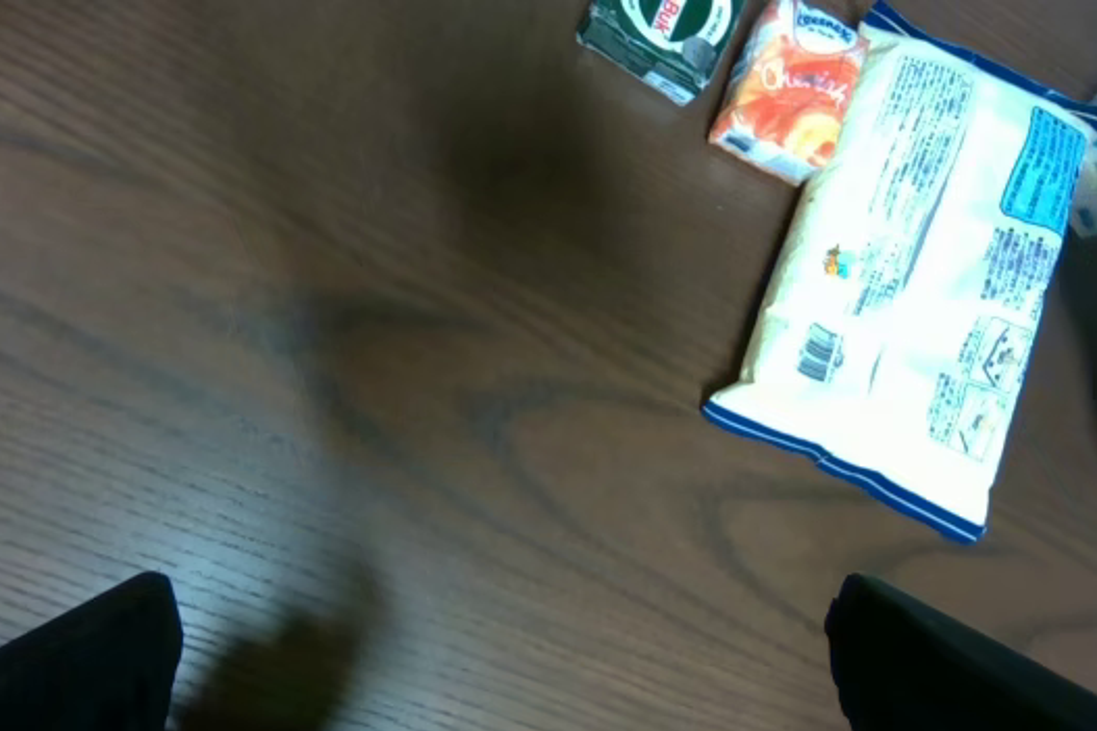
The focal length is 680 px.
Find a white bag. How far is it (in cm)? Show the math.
Pixel: (875, 388)
Endpoints: (796, 219), (1036, 319)
Size in the image = √((1036 − 796)² + (319 − 219)²) = 260 px
Actual size ≈ 11.5 cm
Distance = focal length × actual size ÷ size in the image = 680 × 11.5 ÷ 260 = 30.1 cm
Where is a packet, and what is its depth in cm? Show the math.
Pixel: (796, 71)
Endpoints: (737, 64), (844, 114)
Size in the image = √((844 − 737)² + (114 − 64)²) = 118 px
Actual size ≈ 5.3 cm
Distance = focal length × actual size ÷ size in the image = 680 × 5.3 ÷ 118 = 30.5 cm
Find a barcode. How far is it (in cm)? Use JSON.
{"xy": [819, 353], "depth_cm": 29.5}
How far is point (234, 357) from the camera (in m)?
0.26
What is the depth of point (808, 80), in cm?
30.1
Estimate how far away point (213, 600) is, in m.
0.26
